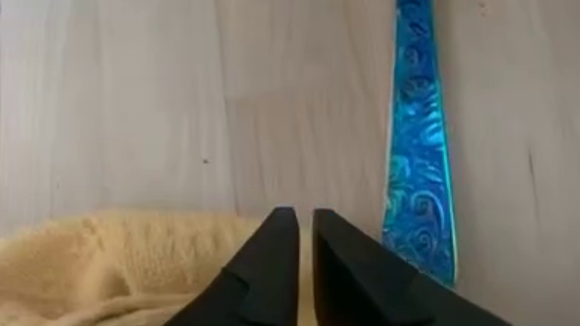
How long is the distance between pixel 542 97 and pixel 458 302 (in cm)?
9.0

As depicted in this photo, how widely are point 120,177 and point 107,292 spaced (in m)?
0.044

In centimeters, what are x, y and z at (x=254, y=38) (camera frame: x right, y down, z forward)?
(-1.2, -4.1, 15.9)

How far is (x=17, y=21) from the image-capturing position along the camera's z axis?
18.7cm

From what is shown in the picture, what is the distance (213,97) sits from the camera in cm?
16.0

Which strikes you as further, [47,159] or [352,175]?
[47,159]

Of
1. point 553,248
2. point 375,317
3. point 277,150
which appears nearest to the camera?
point 375,317

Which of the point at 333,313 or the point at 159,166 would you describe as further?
the point at 159,166

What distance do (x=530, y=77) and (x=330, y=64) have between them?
5.6cm

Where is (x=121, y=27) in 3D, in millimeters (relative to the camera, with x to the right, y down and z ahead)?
(-62, -50, 173)

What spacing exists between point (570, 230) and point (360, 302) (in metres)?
0.086

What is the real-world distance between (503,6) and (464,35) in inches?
0.51

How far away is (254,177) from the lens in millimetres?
152

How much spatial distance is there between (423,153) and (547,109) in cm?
3.4

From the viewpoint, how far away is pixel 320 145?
0.486 ft

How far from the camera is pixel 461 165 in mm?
137

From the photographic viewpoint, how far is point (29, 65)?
0.183 metres

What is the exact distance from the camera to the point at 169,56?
0.166 meters

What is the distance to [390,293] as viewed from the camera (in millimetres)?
66

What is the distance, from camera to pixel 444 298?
2.59 inches

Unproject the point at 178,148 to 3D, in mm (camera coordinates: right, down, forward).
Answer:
(-37, -5, 161)

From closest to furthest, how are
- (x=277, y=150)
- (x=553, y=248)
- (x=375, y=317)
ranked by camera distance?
(x=375, y=317) < (x=553, y=248) < (x=277, y=150)
